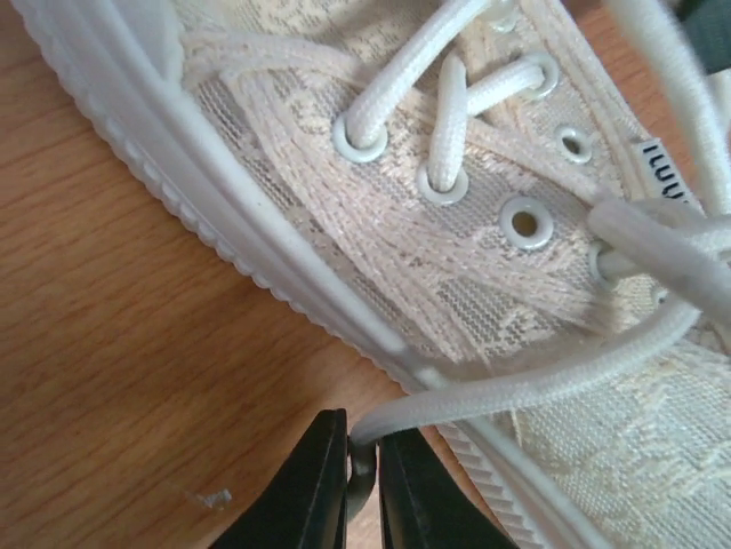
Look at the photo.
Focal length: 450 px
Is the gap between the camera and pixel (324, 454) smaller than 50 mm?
nope

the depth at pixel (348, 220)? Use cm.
7.1

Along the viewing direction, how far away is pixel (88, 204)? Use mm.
103

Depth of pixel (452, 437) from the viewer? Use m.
0.119

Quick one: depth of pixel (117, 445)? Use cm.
10.1

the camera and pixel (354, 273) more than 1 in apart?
yep

